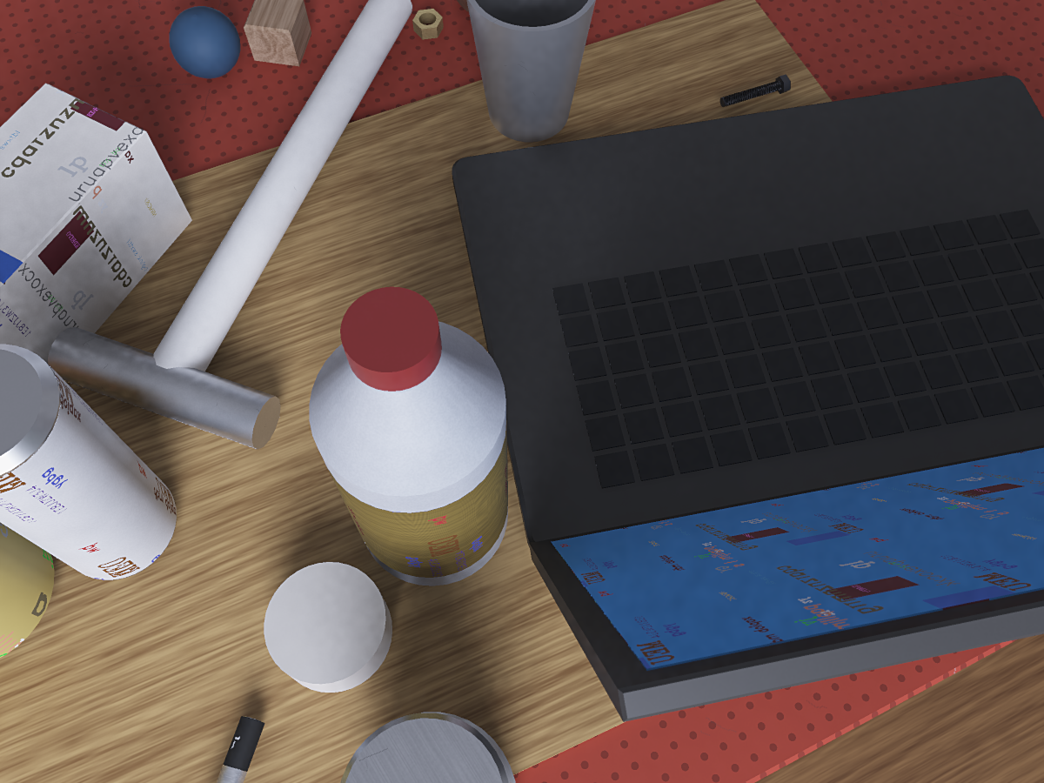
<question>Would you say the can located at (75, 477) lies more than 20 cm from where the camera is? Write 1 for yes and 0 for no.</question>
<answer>1</answer>
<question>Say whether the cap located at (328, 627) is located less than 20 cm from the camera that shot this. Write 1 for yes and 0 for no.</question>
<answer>0</answer>
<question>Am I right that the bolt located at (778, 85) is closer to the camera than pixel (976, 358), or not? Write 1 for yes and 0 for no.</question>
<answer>0</answer>
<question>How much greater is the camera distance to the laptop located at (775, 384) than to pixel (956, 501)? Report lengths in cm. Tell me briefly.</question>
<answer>Subtracting the depth of pixel (956, 501) from that of the laptop located at (775, 384) gives 10.6 cm.</answer>
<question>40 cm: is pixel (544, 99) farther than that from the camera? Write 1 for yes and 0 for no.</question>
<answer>1</answer>
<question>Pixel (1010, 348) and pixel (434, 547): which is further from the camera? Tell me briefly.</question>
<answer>Depth comparison of pixel (1010, 348) and pixel (434, 547): the farther is pixel (1010, 348).</answer>
